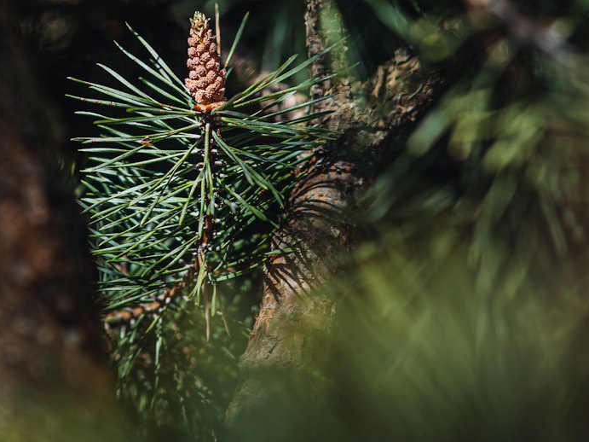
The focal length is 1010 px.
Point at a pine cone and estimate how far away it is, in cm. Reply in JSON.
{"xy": [204, 64], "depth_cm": 42.2}
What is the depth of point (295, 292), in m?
0.433
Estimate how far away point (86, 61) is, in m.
0.587
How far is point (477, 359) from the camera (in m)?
0.252
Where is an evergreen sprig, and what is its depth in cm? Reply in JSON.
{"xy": [189, 177], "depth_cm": 45.6}
